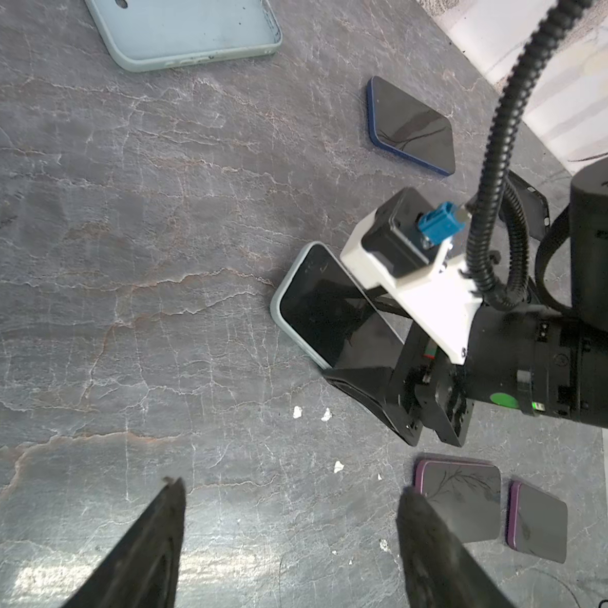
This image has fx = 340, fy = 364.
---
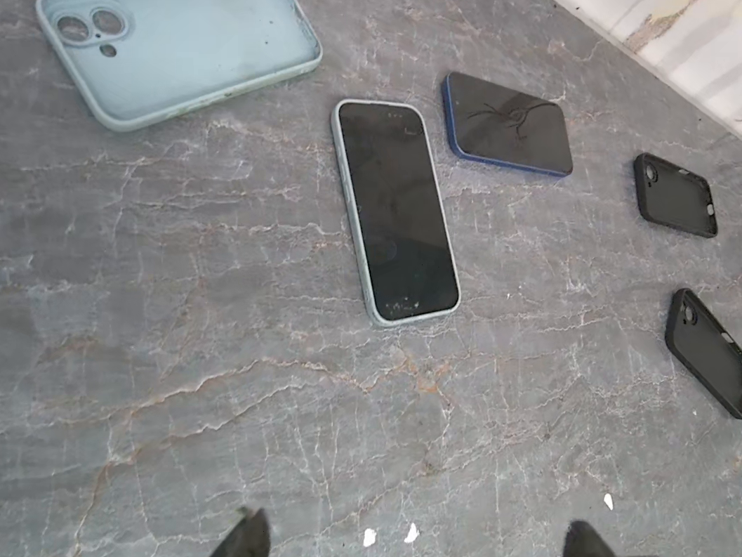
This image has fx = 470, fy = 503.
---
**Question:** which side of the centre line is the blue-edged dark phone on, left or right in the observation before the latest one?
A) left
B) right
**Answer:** B

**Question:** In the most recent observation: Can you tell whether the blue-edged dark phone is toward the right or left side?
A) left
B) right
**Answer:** B

